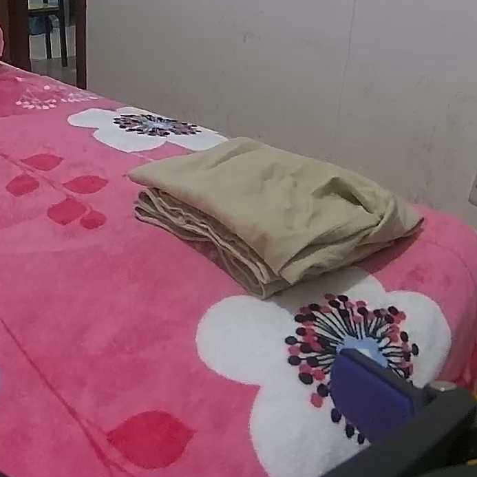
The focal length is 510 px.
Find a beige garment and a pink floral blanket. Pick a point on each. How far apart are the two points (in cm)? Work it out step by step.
Beige garment: at (276, 217), depth ≈ 42.8 cm
Pink floral blanket: at (142, 376), depth ≈ 35.5 cm
Difference across the image ≈ 15.9 cm
Depth difference = 42.8 - 35.5 = 7.3 cm
Total distance = √(difference across the image² + depth difference²) = √(15.9² + 7.3²) = 17.5 cm
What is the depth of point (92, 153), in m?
0.70
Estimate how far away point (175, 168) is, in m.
0.55
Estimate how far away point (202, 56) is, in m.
1.66
